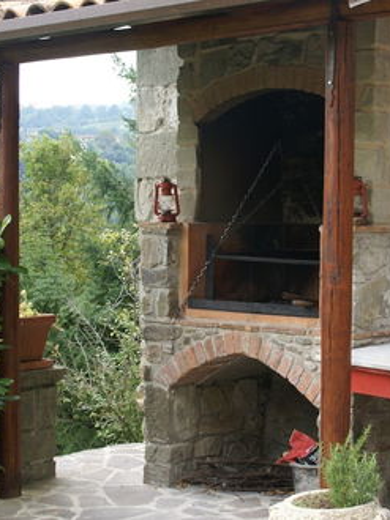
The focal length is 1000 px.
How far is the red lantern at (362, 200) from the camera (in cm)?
595.3
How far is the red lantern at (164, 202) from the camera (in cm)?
679.3
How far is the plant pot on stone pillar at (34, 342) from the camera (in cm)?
685.5
